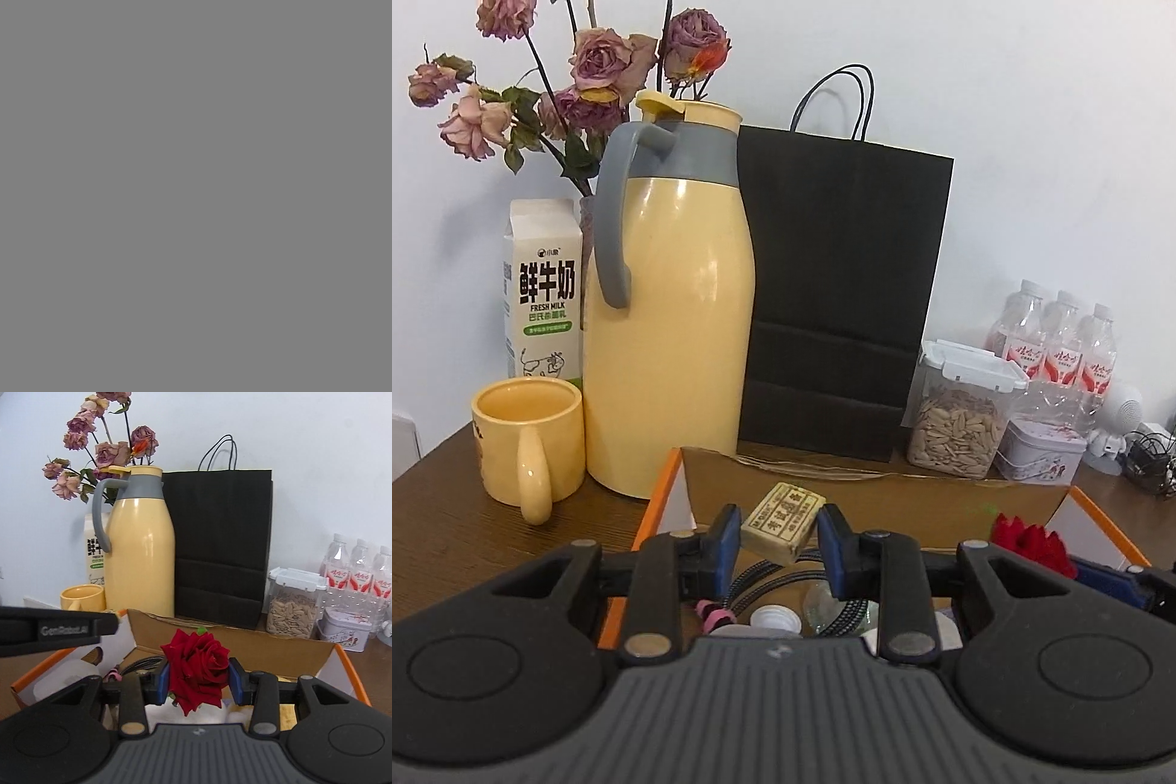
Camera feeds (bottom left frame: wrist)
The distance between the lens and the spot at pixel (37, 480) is 77.4 centimeters.
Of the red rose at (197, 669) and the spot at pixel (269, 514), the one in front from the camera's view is the red rose at (197, 669).
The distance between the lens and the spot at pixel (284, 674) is 29.7 centimeters.
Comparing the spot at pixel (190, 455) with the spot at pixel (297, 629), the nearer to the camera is the spot at pixel (297, 629).
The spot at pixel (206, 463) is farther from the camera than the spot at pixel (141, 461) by 9.8 centimeters.
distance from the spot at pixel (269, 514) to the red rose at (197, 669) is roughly 35.5 centimeters
